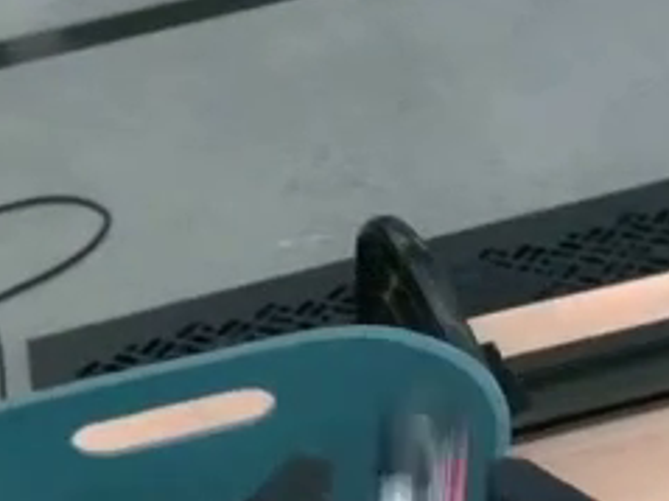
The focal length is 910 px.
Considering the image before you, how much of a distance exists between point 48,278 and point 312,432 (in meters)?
1.231

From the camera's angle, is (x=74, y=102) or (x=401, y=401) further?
(x=74, y=102)

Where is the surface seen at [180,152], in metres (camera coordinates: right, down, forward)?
(-0.252, -0.157, 1.512)

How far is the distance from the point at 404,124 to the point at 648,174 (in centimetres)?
39.4

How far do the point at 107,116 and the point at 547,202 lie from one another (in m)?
0.747

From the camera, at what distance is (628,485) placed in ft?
0.845

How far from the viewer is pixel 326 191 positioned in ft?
4.724

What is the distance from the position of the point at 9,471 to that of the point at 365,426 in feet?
0.270

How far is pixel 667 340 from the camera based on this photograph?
268mm

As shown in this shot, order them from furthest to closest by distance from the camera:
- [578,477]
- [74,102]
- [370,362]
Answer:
[74,102], [578,477], [370,362]

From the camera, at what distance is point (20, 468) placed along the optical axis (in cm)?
20.2

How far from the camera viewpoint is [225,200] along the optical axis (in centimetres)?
144.3

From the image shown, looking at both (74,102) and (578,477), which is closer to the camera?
(578,477)

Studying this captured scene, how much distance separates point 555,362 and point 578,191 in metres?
1.202

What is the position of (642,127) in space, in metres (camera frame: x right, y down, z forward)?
(0.497, -0.195, 1.491)

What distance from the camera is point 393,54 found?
162.3 centimetres

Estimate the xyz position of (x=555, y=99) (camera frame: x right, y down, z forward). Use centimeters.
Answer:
(36.7, -24.7, 153.7)

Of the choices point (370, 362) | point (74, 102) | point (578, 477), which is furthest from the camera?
point (74, 102)

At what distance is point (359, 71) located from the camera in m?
1.604

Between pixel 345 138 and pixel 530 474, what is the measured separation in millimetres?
1427

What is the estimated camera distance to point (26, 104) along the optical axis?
159.8 cm

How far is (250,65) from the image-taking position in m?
1.624
